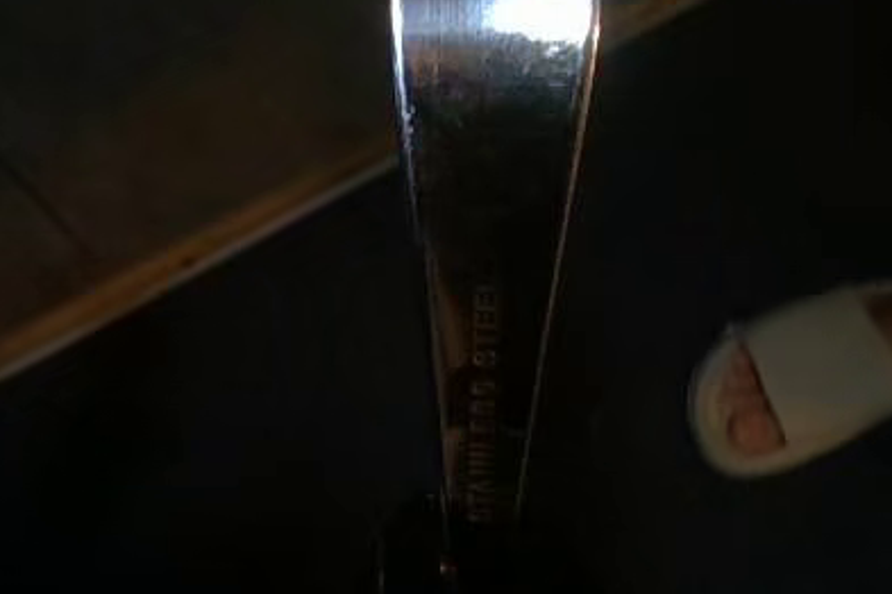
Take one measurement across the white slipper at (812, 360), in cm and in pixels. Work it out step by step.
Actual span: about 10.9 cm
Edges: (789, 304), (846, 442)
Span in the image = sqrt((846 - 789)^2 + (442 - 304)^2) = 149 px
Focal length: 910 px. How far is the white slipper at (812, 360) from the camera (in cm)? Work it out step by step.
Depth = focal length * actual span / span in the image = 910 * 10.9 / 149 = 66.6 cm
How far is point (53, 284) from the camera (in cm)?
64.1
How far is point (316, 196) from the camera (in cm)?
73.0
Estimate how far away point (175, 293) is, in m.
0.755
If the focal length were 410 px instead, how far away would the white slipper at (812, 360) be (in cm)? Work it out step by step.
Depth = focal length * actual span / span in the image = 410 * 10.9 / 149 = 30.0 cm
